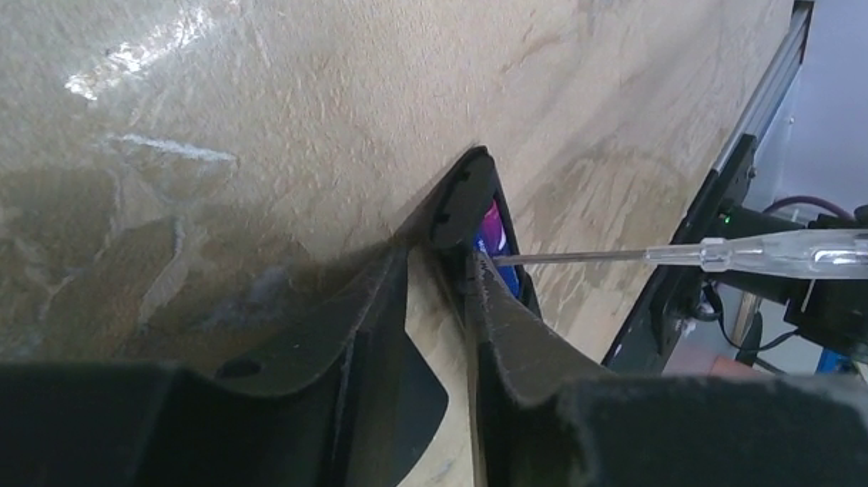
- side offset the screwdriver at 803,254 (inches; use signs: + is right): 3.9
